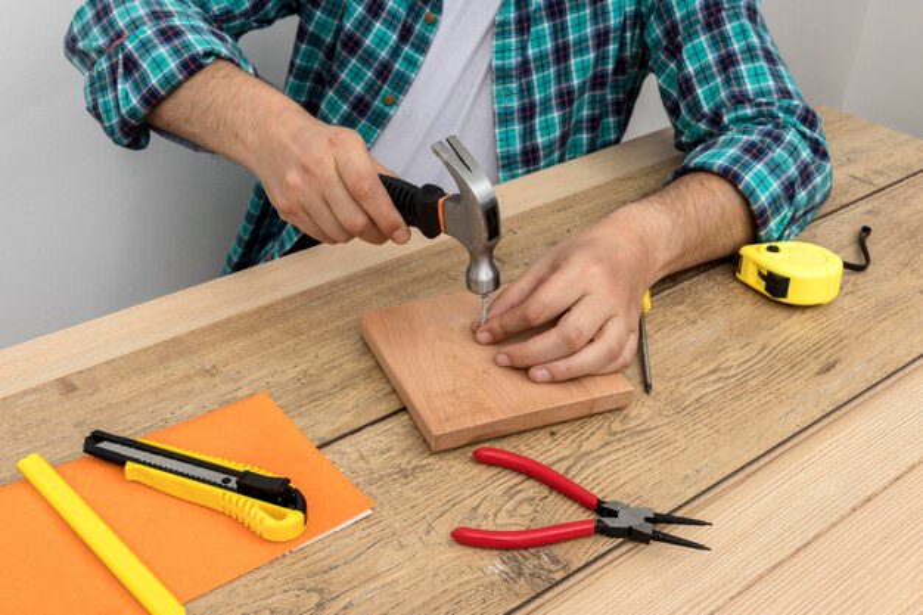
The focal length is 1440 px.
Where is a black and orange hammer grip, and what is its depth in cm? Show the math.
Location: (418, 204)
Edges: (379, 176), (444, 229)
Apparent size = sqrt((444 - 379)^2 + (229 - 176)^2) = 84 px
Actual size ≈ 6.0 cm
Distance from the camera = focal length * actual size / apparent size = 1440 * 6.0 / 84 = 102.9 cm
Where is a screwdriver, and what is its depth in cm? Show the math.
Location: (645, 344)
Edges: (645, 291), (648, 394)
Apparent size = sqrt((648 - 645)^2 + (394 - 291)^2) = 103 px
Actual size ≈ 7.7 cm
Distance from the camera = focal length * actual size / apparent size = 1440 * 7.7 / 103 = 107.7 cm
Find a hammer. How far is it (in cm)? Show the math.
Location: (457, 214)
Edges: (432, 145), (485, 319)
Apparent size = sqrt((485 - 432)^2 + (319 - 145)^2) = 182 px
Actual size ≈ 12.6 cm
Distance from the camera = focal length * actual size / apparent size = 1440 * 12.6 / 182 = 99.7 cm
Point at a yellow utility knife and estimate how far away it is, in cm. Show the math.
Location: (208, 484)
Edges: (87, 437), (305, 519)
Apparent size = sqrt((305 - 87)^2 + (519 - 437)^2) = 233 px
Actual size ≈ 14.8 cm
Distance from the camera = focal length * actual size / apparent size = 1440 * 14.8 / 233 = 91.5 cm
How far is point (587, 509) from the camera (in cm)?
93.6
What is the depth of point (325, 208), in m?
1.077
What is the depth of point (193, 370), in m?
1.050
